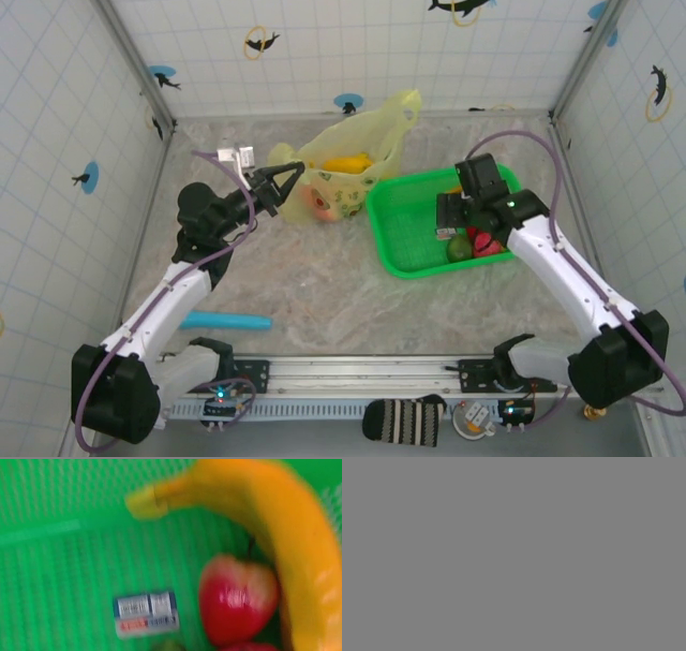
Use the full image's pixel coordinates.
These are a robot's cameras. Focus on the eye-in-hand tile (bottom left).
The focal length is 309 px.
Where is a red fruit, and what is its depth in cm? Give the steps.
Location: (238, 598)
Edges: (231, 555), (247, 640)
Size in the image = √((247 − 231)² + (640 − 555)²) = 86 px
True size ≈ 6.6 cm
Depth = focal length × true size / size in the image = 309 × 6.6 / 86 = 23.7 cm
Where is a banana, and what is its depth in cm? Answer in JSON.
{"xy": [277, 523], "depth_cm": 18.2}
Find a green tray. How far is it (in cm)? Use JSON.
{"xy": [43, 587], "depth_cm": 27.7}
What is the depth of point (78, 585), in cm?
27.6
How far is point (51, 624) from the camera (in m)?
0.271
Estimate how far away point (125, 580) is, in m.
0.276
